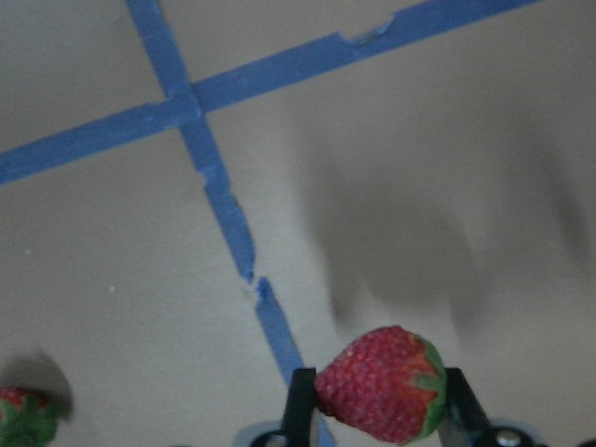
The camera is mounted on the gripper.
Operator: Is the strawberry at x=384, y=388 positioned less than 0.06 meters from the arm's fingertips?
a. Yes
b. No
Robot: a
